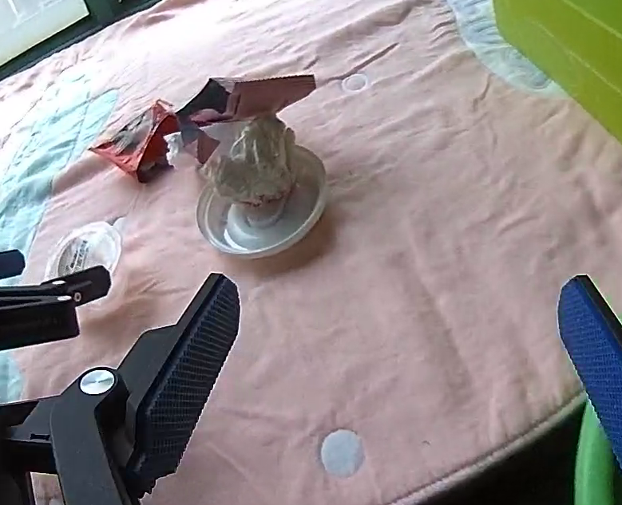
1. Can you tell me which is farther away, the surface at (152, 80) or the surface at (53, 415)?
It's the surface at (152, 80).
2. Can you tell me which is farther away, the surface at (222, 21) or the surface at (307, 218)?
It's the surface at (222, 21).
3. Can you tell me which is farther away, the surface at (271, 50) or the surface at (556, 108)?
It's the surface at (271, 50).
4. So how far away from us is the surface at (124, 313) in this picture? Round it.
Roughly 33 cm from the viewpoint.
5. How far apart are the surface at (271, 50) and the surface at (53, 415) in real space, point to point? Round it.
The distance is about 47 cm.
